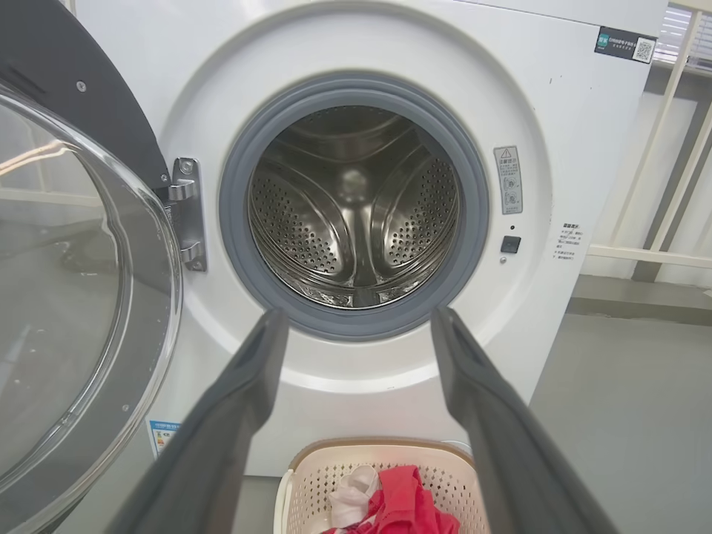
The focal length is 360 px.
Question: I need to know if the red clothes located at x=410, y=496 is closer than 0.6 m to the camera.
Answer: Yes

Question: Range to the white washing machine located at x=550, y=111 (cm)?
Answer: 39.8 cm

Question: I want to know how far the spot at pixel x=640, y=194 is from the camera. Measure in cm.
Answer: 143.7 cm

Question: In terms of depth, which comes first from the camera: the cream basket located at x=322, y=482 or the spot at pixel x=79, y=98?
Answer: The spot at pixel x=79, y=98

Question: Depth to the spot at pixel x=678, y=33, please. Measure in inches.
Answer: 47.3 in

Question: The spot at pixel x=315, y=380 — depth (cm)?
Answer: 54.0 cm

